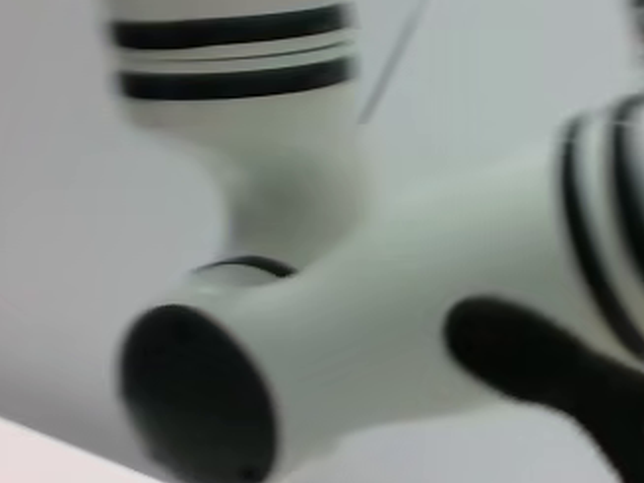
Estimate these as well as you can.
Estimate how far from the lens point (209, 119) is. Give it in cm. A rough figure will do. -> 28 cm
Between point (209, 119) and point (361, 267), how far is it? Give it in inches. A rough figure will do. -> 2 in
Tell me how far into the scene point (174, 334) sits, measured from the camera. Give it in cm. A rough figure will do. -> 28 cm
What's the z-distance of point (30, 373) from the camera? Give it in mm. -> 663 mm
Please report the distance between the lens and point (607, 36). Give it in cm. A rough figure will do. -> 67 cm
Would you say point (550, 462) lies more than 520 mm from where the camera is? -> yes
